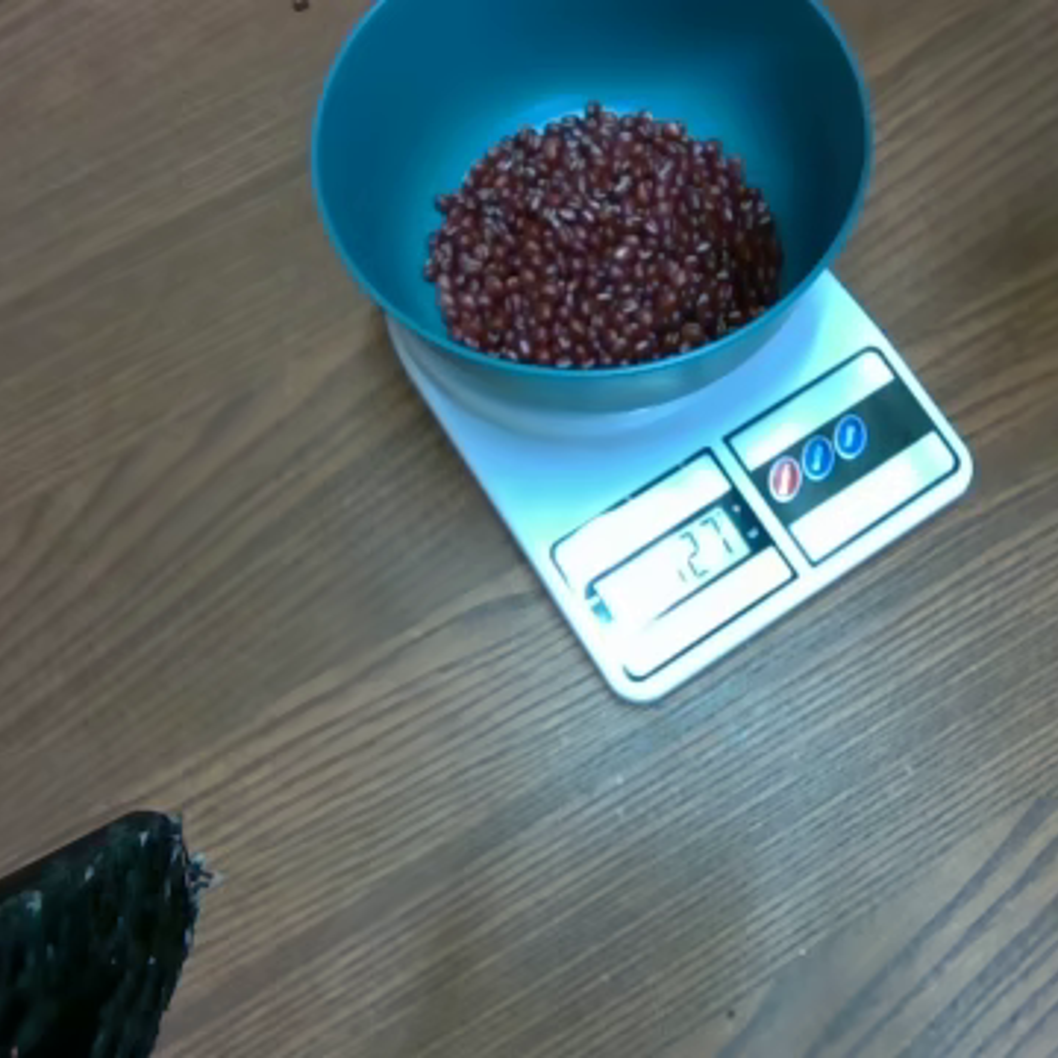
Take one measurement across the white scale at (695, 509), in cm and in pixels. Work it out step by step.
True size ≈ 15.0 cm
Edge pixels: (508, 522), (848, 296)
Size in pixels = √((848 − 508)² + (522 − 296)²) = 408 px
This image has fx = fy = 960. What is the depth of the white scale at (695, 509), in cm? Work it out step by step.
Depth = focal length × true size ÷ size in pixels = 960 × 15.0 ÷ 408 = 35.3 cm
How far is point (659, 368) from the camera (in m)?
0.266
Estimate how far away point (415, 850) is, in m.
0.318
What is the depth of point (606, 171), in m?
0.341
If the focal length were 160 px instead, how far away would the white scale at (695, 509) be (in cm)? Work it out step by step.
Depth = focal length × true size ÷ size in pixels = 160 × 15.0 ÷ 408 = 5.9 cm
